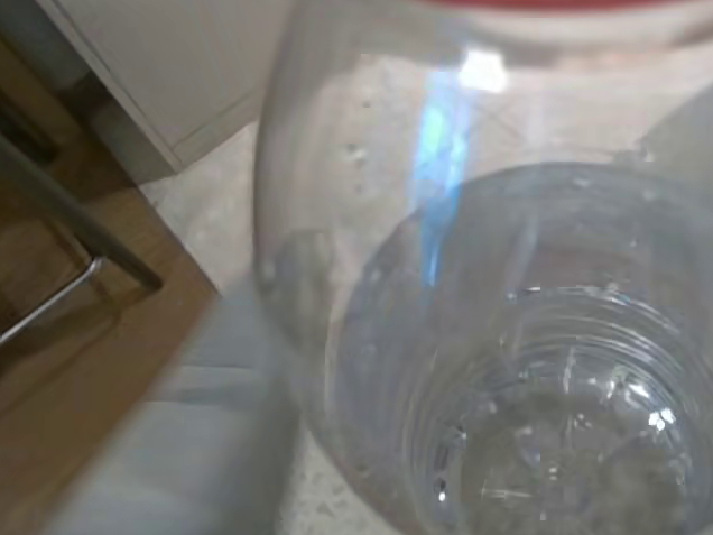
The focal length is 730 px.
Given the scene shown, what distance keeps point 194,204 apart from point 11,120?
40.2 centimetres

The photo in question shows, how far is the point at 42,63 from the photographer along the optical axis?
1.506 m

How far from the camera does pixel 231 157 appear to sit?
149.6 cm

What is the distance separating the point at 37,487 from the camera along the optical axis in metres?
1.251

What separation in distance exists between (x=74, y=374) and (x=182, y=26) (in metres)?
0.628

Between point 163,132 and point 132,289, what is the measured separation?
30.0 centimetres

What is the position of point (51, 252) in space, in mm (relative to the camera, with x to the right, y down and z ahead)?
(-582, -27, 1503)

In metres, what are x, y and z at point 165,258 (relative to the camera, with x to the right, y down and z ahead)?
(-0.347, -0.016, 1.412)

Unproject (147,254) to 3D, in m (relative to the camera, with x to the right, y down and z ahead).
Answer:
(-0.384, -0.025, 1.429)

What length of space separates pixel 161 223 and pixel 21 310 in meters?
0.301

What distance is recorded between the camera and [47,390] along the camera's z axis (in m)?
1.338

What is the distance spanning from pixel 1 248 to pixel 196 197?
0.405m

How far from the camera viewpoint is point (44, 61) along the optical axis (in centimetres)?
150.0

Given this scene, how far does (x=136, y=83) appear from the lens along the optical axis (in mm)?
1335

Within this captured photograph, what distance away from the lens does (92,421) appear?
1285 millimetres

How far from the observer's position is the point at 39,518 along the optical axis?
1.221 m

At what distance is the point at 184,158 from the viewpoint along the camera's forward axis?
1500 millimetres
